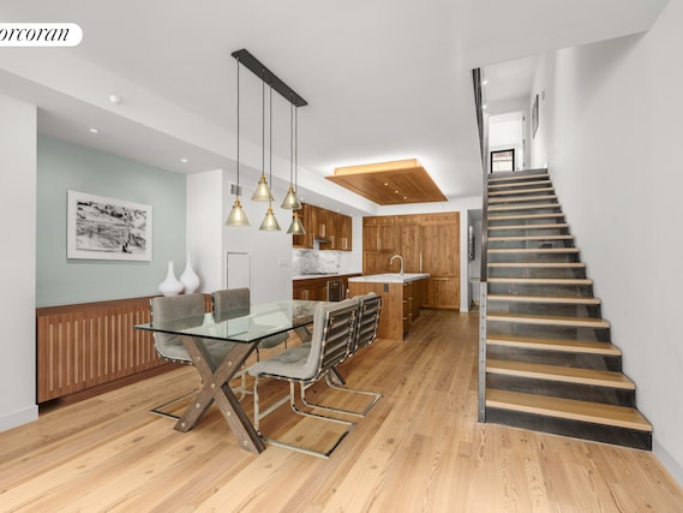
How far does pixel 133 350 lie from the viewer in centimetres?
330

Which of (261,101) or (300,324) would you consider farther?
(261,101)

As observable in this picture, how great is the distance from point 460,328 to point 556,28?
15.1 feet

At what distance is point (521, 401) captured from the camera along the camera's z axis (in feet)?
8.19

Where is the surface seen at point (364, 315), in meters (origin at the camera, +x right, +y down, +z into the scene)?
(0.17, 0.45, 2.65)

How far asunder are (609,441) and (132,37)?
3.98 meters

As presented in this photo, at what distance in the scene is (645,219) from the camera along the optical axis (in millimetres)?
2267

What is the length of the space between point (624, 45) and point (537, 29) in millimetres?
897

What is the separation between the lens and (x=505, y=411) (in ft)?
8.11

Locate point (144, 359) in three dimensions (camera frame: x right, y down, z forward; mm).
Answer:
(-1946, 1019, 3396)

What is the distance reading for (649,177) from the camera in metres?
2.20

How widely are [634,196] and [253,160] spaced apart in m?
3.72

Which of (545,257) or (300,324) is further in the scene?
(545,257)

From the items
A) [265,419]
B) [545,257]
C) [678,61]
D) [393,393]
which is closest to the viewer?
[678,61]

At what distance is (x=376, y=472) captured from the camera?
191 centimetres

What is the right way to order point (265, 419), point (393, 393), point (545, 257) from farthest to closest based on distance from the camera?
point (545, 257) > point (393, 393) > point (265, 419)

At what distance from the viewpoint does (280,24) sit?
2.10 metres

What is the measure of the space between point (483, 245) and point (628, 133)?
1.26 meters

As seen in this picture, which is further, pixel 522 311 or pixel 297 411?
pixel 522 311

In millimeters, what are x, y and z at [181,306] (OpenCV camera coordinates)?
(-1316, 415, 2836)

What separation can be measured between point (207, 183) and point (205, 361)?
9.06 ft

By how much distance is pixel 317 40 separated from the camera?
7.46 feet

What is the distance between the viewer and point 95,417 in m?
2.56
